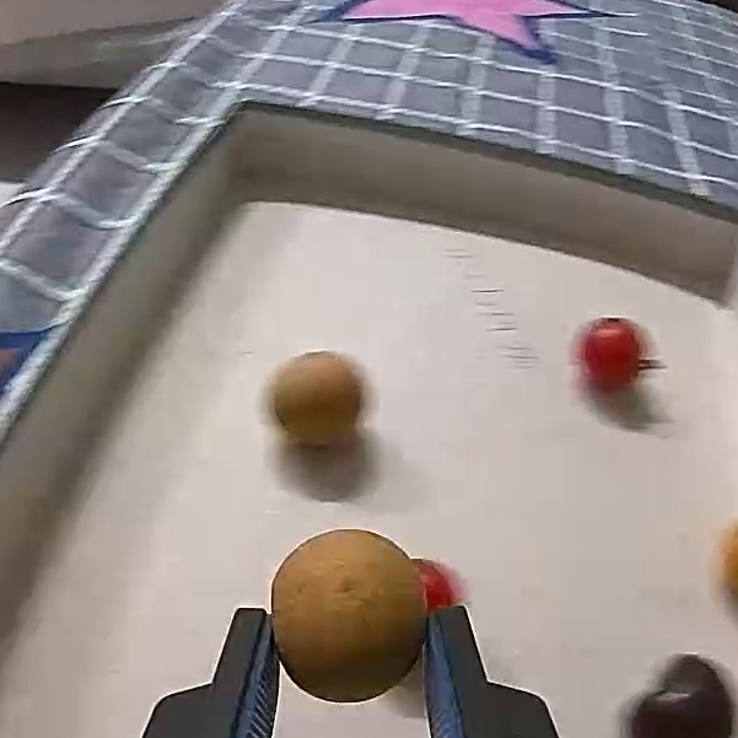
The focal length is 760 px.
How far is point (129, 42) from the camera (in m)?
1.03
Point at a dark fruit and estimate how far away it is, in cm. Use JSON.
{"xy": [683, 709], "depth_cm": 14.8}
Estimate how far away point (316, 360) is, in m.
0.20
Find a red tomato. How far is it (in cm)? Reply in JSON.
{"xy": [612, 353], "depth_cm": 22.0}
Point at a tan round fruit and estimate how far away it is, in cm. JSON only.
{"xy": [348, 613], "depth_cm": 10.8}
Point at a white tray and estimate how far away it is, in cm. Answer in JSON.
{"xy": [468, 260], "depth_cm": 26.9}
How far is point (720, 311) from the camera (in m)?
0.27
